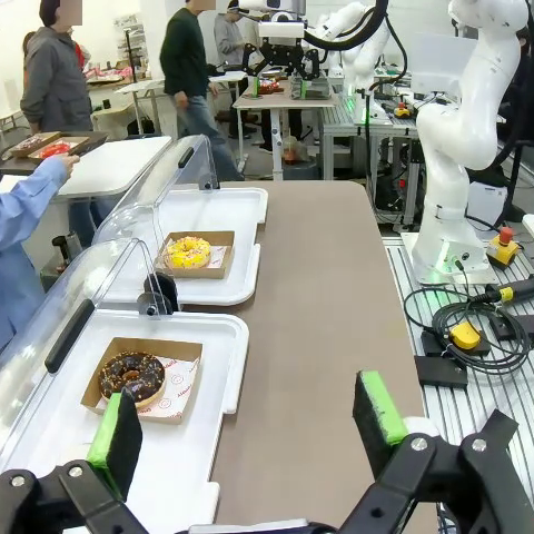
Operator: Judging by the image, how wide do you think the yellow donut at pixel (190, 253) is (inches)? Roughly is fine. Answer in JSON.
Robot: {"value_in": 3}
Operator: How far does the chocolate donut at pixel (138, 372) lie from the point of view of this shot (inches)? Roughly is fine. Answer in JSON.
Robot: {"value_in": 21}
Operator: What is the depth value of the yellow donut at pixel (190, 253) (inches)? Roughly is fine. Answer in JSON.
Robot: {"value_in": 30}
